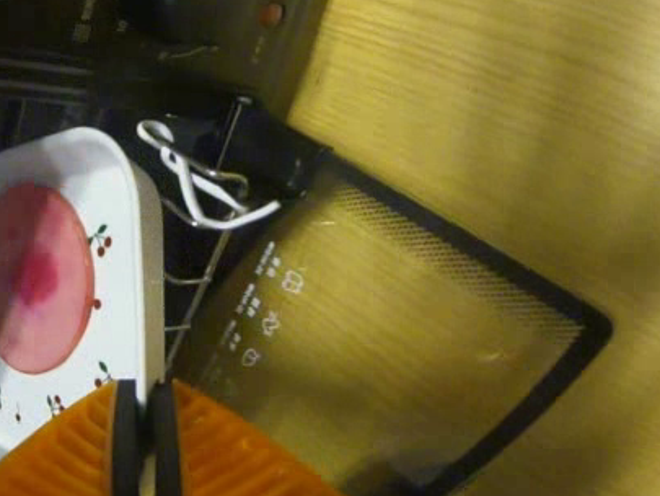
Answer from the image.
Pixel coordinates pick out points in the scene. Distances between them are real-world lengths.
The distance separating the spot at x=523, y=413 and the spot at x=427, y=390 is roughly 4.0 cm.
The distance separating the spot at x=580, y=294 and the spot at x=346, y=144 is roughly 11.0 cm.
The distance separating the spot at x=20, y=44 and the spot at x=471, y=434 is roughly 20.7 cm.
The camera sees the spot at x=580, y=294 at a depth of 16.5 cm.
